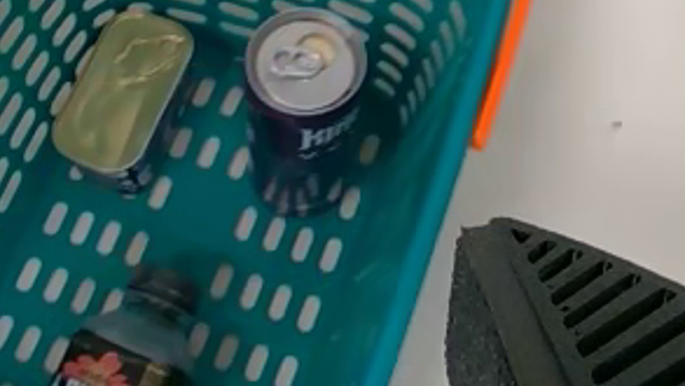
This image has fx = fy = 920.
Question: How wide must the gripper open to fit around the dark blue can at (307, 57)?
Answer: 47 mm.

Question: Which would the camera see as farther away: the black cap at (167, 286) or the dark blue can at (307, 57)?
Answer: The black cap.

